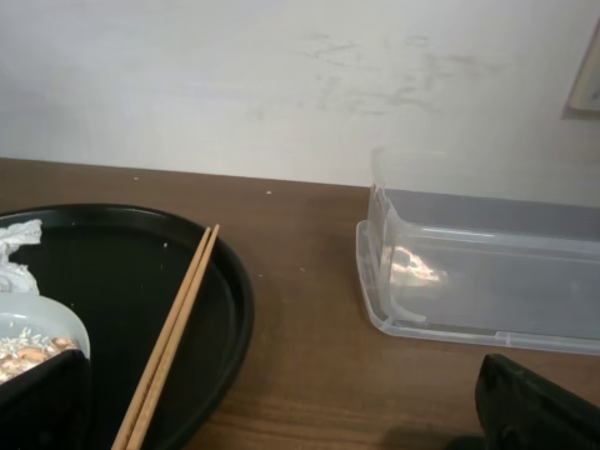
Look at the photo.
Q1. Find the left/right offset of the round black tray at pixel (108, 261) relative to the tips of the gripper. Answer in millimeters. Just the number. Count right as positive.
A1. -180

Q2. Need depth of the wooden chopstick at pixel (130, 418) from the camera. Answer in millimeters. Just the number.
A2. 256

Q3. How far left or right should I steer the arm to line up with the wooden chopstick at pixel (130, 418) in millimeters? Just the number. Positive means right.
A3. -96

Q4. how much up/down does the arm need to go, in the tool frame, to face the wooden chopstick at pixel (130, 418) straight on
Answer in millimeters. Just the number. Count up as positive.
A4. -147

Q5. Is the round black tray still farther away than 200 millimeters along the line the tool tip is pointing? Return a boolean.
A5. True

